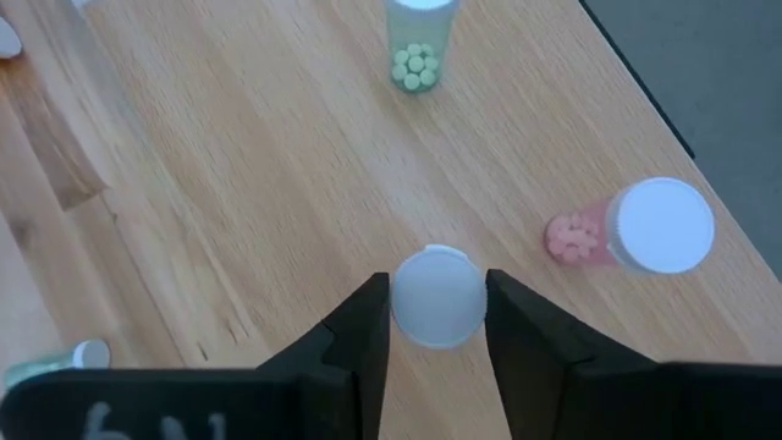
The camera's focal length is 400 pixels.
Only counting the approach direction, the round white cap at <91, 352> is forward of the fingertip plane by 6 in.
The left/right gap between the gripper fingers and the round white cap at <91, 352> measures 9 in to the left.
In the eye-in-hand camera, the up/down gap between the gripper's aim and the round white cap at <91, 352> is 5 in down.
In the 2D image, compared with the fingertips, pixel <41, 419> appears lower.
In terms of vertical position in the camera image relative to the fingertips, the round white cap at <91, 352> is further down.
